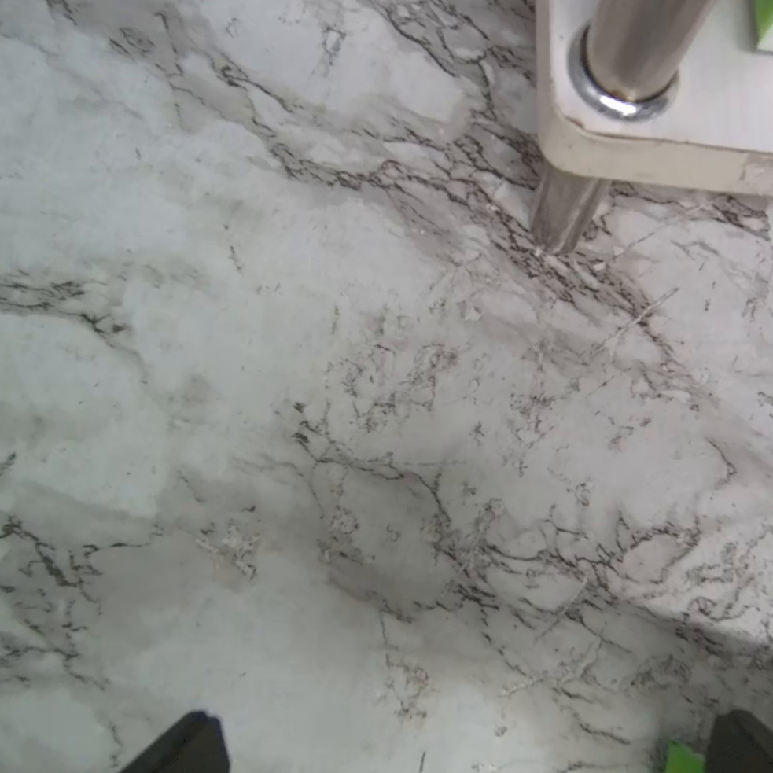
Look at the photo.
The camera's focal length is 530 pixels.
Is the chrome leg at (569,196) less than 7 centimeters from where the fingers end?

No.

